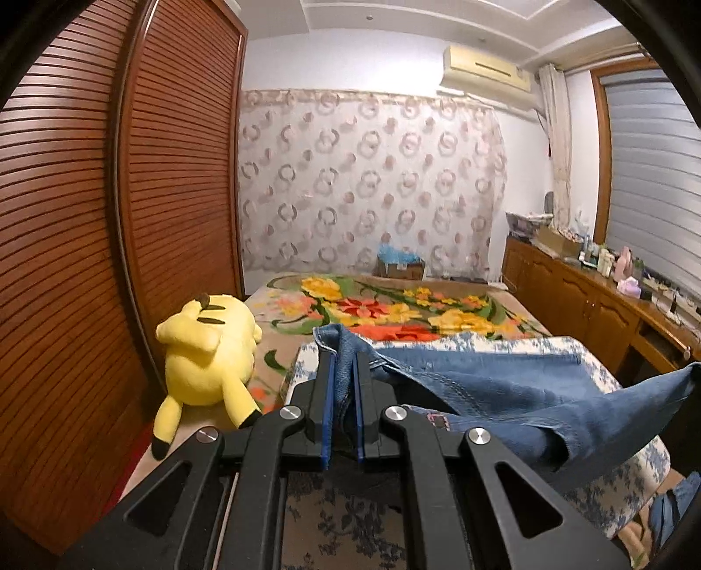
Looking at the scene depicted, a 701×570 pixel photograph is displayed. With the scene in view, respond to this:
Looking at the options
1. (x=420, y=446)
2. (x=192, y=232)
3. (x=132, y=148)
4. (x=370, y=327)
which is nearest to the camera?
(x=420, y=446)

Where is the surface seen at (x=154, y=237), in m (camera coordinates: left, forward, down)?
(0.513, 0.589, -0.155)

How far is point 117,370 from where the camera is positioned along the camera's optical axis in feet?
1.546

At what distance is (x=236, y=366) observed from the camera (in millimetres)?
556

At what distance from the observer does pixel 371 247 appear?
6.898ft

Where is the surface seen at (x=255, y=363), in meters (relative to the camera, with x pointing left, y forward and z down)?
(0.246, 0.707, 0.190)

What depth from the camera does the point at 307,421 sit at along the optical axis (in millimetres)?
77

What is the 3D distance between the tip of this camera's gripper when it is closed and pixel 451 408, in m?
0.081

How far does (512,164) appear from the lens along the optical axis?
5.845 ft

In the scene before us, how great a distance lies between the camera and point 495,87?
140.9 centimetres

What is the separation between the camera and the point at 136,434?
500 mm

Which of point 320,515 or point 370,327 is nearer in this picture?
point 320,515

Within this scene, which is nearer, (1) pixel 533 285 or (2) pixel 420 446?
(2) pixel 420 446

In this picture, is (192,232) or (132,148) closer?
(132,148)

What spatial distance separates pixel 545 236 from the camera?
1570mm

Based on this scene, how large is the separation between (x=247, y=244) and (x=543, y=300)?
2341mm

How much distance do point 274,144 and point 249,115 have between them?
0.352 meters

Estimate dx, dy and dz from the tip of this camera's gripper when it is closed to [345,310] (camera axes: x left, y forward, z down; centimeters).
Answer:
(-0.9, 104.1, 3.2)

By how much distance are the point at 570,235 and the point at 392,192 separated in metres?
1.437

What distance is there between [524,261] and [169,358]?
229.1 centimetres

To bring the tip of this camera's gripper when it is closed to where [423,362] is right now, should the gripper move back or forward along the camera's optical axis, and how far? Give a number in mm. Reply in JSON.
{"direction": "forward", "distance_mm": 286}

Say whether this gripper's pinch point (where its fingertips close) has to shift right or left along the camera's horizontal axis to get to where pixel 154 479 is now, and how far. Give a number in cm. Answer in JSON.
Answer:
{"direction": "left", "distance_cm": 4.8}

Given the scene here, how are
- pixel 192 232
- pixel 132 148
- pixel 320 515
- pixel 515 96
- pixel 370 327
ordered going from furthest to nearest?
pixel 515 96
pixel 370 327
pixel 192 232
pixel 132 148
pixel 320 515

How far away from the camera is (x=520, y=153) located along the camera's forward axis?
5.682ft

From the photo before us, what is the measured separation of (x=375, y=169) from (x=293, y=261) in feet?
3.181

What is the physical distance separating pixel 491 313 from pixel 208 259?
129.5 cm

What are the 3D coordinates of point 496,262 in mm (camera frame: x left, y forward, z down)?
(-1345, 2113, -281)
